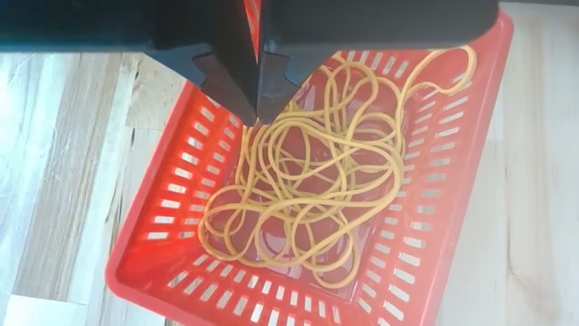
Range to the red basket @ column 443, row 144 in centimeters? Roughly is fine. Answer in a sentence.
The red basket @ column 443, row 144 sits 13 cm from the camera.

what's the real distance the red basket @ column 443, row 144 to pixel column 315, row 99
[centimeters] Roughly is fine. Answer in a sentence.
Measured in 3D, the distance from the red basket @ column 443, row 144 to pixel column 315, row 99 is 7 cm.

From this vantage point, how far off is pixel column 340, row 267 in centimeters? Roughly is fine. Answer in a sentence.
From where the picture was taken, pixel column 340, row 267 is about 15 cm away.

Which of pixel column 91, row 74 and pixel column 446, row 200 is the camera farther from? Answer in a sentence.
In terms of distance to the camera, between pixel column 91, row 74 and pixel column 446, row 200 the larger belongs to pixel column 91, row 74.

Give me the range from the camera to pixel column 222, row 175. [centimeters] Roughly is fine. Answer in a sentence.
Pixel column 222, row 175 lies at roughly 16 cm from the camera.

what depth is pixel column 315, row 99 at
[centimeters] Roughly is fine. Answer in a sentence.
The camera sees pixel column 315, row 99 at a depth of 17 cm.

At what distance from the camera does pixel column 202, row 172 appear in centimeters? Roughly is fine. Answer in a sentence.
The distance from the camera to pixel column 202, row 172 is 14 cm.

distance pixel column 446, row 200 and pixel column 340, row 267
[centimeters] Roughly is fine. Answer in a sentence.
The distance separating pixel column 446, row 200 and pixel column 340, row 267 is roughly 7 cm.

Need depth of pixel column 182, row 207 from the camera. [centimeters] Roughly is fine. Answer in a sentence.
In camera coordinates, pixel column 182, row 207 has a depth of 13 cm.

